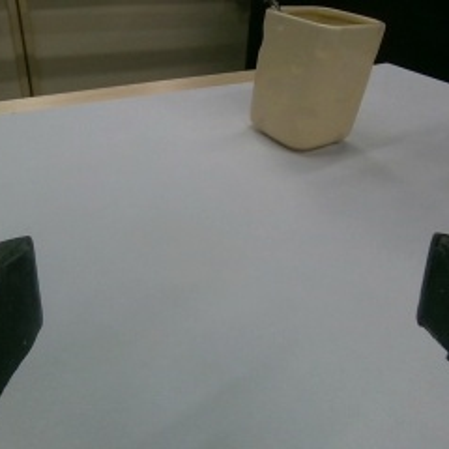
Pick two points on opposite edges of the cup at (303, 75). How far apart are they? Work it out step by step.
Physical size: about 9.8 cm
Edges: (257, 64), (364, 91)
Apparent size = sqrt((364 - 257)^2 + (91 - 64)^2) = 110 px
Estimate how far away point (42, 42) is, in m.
1.390
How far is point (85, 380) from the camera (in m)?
0.178
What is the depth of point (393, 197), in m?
0.323
